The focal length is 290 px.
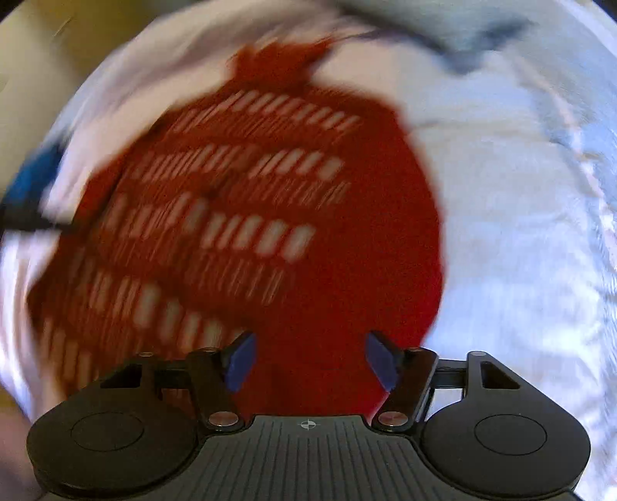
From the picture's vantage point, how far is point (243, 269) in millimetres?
242

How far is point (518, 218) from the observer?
0.682 feet

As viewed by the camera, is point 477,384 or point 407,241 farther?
point 407,241

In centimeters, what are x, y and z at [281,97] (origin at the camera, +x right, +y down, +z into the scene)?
(-4.0, -23.1, 34.4)

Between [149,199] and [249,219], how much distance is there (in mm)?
158

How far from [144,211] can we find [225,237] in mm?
140

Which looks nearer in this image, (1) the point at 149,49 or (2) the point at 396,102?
(2) the point at 396,102

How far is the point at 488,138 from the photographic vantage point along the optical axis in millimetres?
261

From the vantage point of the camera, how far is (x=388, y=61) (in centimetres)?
34.5

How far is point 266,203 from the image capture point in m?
0.27

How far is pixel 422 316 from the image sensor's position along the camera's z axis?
197 millimetres

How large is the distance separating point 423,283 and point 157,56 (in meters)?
0.67

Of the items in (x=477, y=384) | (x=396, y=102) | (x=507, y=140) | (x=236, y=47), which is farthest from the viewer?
(x=236, y=47)

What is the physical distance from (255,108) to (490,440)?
406 mm

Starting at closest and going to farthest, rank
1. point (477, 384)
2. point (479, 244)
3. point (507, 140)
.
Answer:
point (477, 384)
point (479, 244)
point (507, 140)

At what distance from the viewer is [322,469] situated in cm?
4.3

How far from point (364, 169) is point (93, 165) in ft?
1.72

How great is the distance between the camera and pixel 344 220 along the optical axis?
0.24 m

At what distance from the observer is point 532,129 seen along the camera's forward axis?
0.25 meters

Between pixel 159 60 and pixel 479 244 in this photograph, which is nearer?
pixel 479 244

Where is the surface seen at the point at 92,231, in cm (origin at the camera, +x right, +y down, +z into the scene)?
(-31.2, -5.0, 32.4)

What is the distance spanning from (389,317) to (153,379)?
167 mm

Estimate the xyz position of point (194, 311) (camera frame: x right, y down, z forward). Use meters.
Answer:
(-0.102, 0.039, 0.236)
